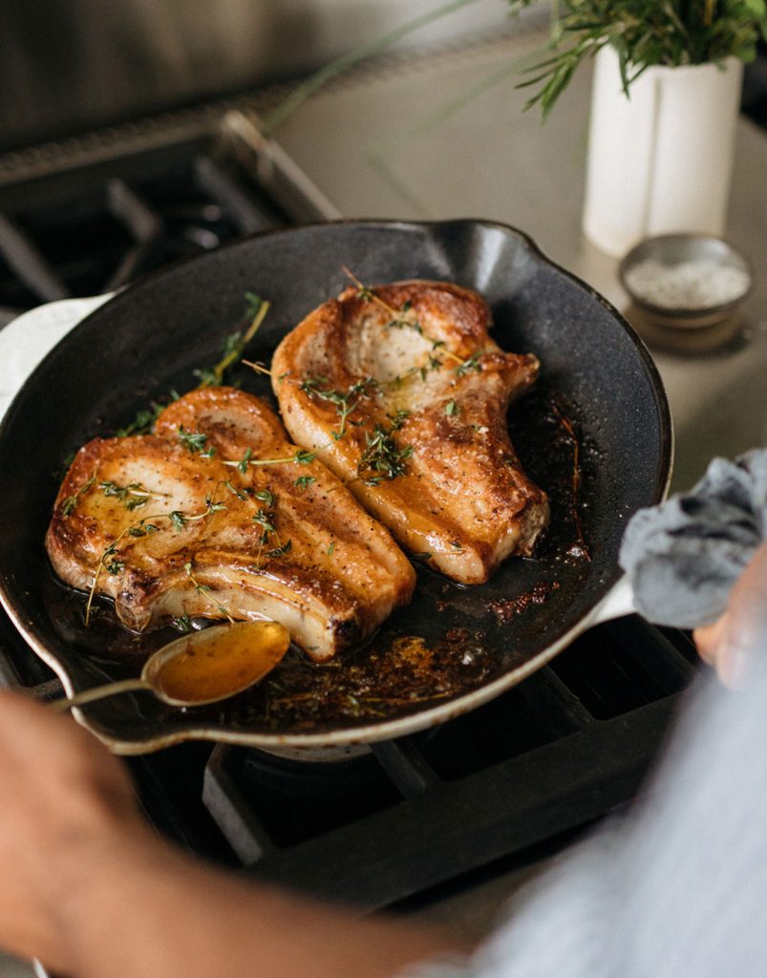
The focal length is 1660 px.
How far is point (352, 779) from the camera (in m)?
0.761
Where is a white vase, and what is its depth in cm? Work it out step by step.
Pixel: (659, 151)
Edge pixels: (618, 254), (694, 65)
Size in pixels = sqrt((694 - 618)^2 + (254 - 65)^2) = 204 px
True size ≈ 12.0 cm
Depth = focal length * true size / size in pixels = 1660 * 12.0 / 204 = 97.6 cm
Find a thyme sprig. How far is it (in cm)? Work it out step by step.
Pixel: (143, 531)
Edge pixels: (85, 603), (217, 487)
Size in pixels = sqrt((217 - 85)^2 + (603 - 487)^2) = 176 px
True size ≈ 8.5 cm
Depth = focal length * true size / size in pixels = 1660 * 8.5 / 176 = 80.2 cm
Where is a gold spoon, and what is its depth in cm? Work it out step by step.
Pixel: (201, 666)
Edge pixels: (53, 709), (288, 639)
Size in pixels = sqrt((288 - 53)^2 + (709 - 639)^2) = 245 px
True size ≈ 11.0 cm
Depth = focal length * true size / size in pixels = 1660 * 11.0 / 245 = 74.5 cm
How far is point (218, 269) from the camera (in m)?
0.939
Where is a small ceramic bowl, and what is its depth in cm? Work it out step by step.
Pixel: (686, 279)
Edge pixels: (618, 275), (753, 284)
Size in pixels = sqrt((753 - 618)^2 + (284 - 275)^2) = 135 px
True size ≈ 7.9 cm
Depth = focal length * true size / size in pixels = 1660 * 7.9 / 135 = 97.1 cm
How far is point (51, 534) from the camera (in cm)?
80.8
